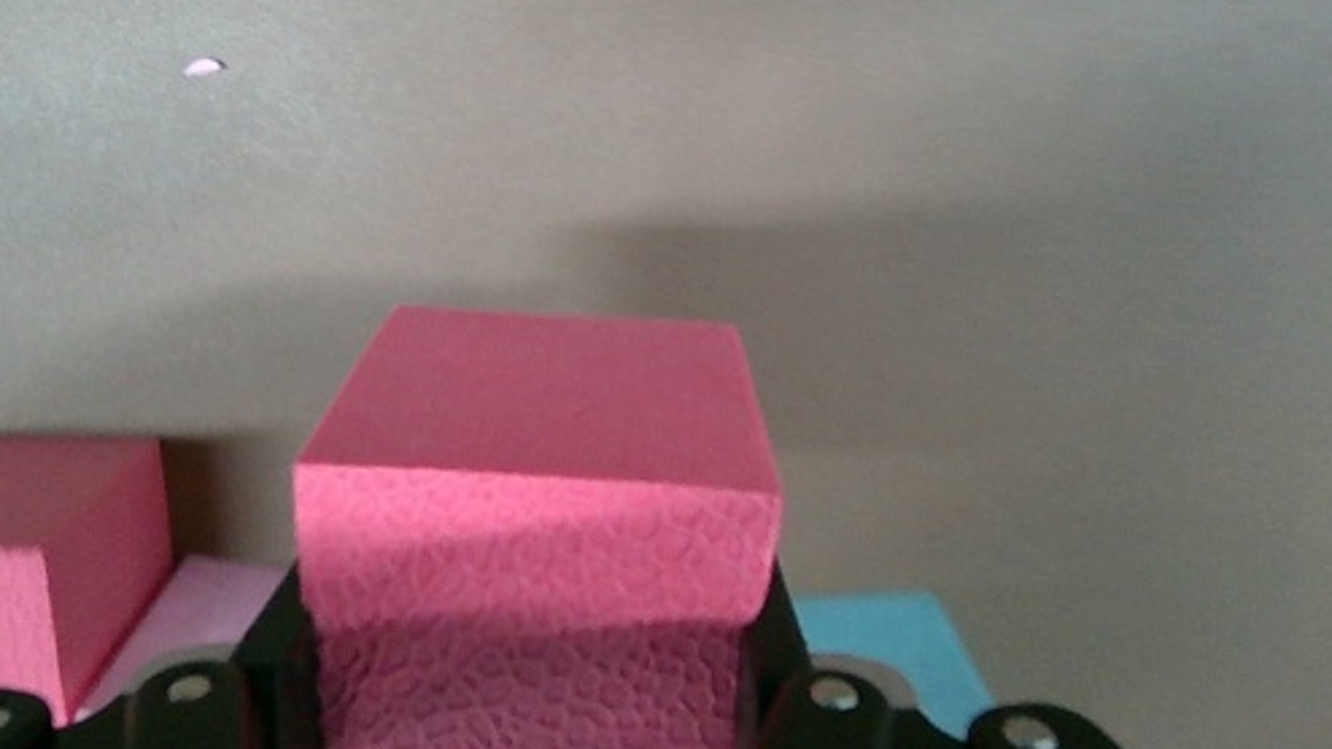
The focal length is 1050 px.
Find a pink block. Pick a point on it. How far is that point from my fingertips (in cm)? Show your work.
Where the fingertips would meet: at (538, 627), depth ≈ 16.4 cm
Pink block: at (537, 497), depth ≈ 12.5 cm
Forward = object depth - fingertip depth = 12.5 - 16.4 = -3.9 cm
Right of the fingertips ≈ 0.2 cm
Down from the fingertips ≈ -3.1 cm
Total distance = sqrt(forward^2 + right^2 + down^2) = sqrt((-3.9)^2 + 0.2^2 + (-3.1)^2) = 5.0 cm
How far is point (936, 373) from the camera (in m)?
0.259
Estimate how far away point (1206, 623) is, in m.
0.274
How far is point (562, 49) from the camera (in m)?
0.242
